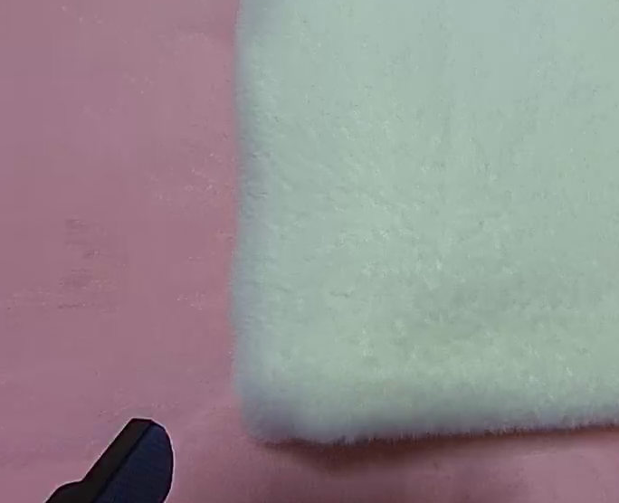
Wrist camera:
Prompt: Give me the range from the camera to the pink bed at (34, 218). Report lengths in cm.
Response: It's roughly 26.8 cm from the lens.

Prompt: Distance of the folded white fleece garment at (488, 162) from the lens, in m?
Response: Maybe 0.254 m.

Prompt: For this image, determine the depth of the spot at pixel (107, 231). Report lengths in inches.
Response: 10.3 in.

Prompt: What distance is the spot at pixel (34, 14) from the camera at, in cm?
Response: It's 30.2 cm away.

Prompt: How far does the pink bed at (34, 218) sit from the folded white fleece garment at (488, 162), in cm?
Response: Straight line: 23.1 cm.

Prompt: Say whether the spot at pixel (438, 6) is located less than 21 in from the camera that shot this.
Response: yes

